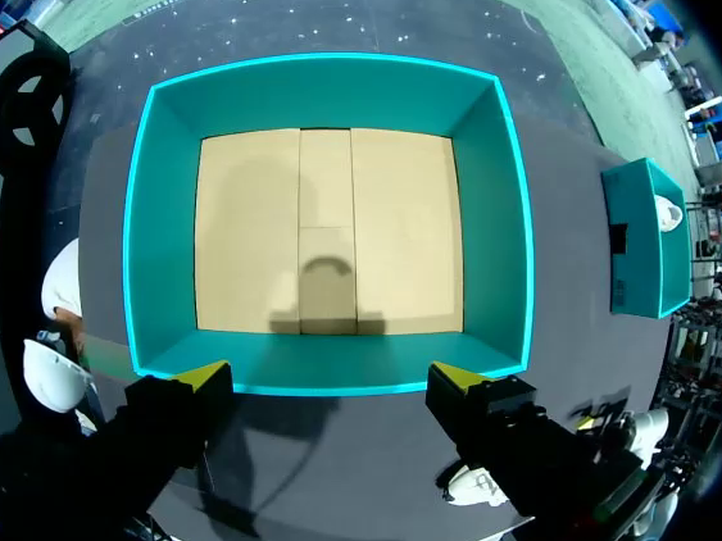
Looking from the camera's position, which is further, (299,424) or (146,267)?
(299,424)

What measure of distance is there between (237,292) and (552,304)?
0.48 meters

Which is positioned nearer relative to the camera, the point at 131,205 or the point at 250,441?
the point at 131,205

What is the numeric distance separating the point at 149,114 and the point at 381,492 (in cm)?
61.3

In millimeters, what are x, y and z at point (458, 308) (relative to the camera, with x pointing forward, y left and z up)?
(344, -130, -50)

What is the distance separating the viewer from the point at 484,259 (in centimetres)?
29.2

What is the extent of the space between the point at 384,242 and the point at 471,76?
0.22 m

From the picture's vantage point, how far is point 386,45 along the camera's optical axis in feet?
1.08

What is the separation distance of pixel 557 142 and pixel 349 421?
23.09 inches

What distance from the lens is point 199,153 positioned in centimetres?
30.3

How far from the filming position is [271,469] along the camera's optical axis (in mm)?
325

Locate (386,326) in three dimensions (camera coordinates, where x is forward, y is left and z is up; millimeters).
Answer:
(334, -32, -69)

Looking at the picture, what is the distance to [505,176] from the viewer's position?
0.757 ft

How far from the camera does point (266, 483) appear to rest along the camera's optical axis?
1.064 ft

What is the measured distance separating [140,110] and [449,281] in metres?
0.57

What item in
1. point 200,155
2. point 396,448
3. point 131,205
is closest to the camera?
point 131,205

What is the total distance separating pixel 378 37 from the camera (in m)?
0.33

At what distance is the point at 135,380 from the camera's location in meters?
0.30

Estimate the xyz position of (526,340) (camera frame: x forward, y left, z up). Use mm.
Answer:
(212, -154, -64)

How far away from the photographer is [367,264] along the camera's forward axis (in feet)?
1.09

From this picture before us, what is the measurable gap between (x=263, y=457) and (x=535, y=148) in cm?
66.5

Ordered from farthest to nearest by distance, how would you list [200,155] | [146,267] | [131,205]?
[200,155], [146,267], [131,205]
